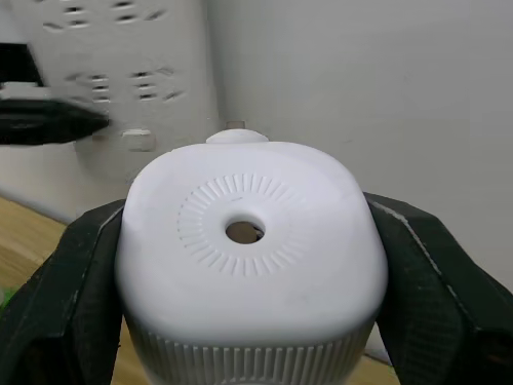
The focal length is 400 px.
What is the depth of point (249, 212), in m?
0.086
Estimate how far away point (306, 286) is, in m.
0.071
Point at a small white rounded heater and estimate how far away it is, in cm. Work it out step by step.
Position in the image: (251, 266)
Endpoints: (117, 272), (386, 272)
Span in the image = 386 - 117 = 269 px
Actual span ~ 5.1 cm
Distance from the camera = focal length * actual span / span in the image = 400 * 5.1 / 269 = 7.6 cm
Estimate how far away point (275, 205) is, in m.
0.087
